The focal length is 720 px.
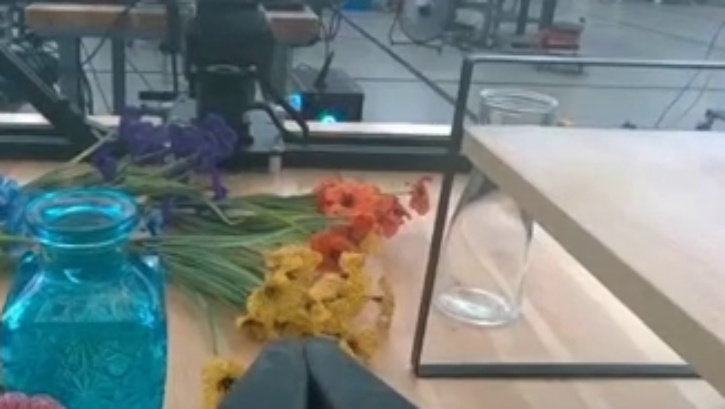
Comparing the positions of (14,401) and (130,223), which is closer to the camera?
(14,401)

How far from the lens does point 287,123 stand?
31.33 inches

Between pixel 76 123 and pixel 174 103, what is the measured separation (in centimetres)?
10.1

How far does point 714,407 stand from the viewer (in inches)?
16.75

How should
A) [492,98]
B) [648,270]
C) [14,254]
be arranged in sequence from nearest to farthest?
1. [648,270]
2. [492,98]
3. [14,254]

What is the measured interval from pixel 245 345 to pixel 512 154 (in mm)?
196

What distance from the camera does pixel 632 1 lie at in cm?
431.1

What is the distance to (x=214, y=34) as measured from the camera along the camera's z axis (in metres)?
0.683

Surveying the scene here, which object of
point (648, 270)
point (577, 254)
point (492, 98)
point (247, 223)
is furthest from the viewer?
point (247, 223)

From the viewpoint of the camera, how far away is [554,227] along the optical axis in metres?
0.271

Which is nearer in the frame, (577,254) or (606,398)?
(577,254)

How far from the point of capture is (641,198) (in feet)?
0.932

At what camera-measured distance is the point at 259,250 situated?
480 mm

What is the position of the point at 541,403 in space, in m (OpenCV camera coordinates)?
(0.096, 0.109, 0.408)

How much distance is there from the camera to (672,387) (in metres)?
0.440

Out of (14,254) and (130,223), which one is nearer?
(130,223)

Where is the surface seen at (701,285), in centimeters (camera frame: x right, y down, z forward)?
(9.2, 2.3, 21.6)

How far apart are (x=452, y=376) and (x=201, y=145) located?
28.8cm

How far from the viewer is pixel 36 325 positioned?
0.831 ft

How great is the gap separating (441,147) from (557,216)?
0.546 m

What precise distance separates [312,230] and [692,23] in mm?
4194

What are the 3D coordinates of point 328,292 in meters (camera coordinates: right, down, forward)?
(-0.021, 0.051, 0.423)

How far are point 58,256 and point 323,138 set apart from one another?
0.533 m
